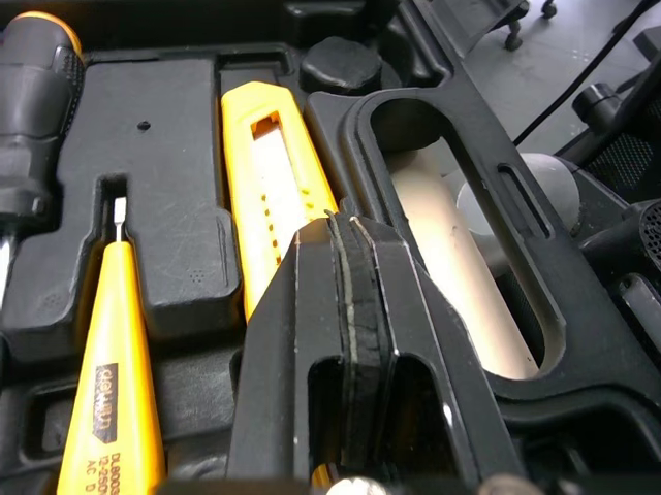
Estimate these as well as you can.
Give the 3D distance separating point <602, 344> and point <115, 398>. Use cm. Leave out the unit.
10.9

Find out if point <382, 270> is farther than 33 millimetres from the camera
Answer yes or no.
Yes.

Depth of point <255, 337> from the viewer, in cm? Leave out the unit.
6.1

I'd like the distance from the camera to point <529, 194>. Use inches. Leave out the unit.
4.6

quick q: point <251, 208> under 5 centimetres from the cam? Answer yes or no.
No.

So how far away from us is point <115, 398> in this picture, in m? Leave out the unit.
0.085

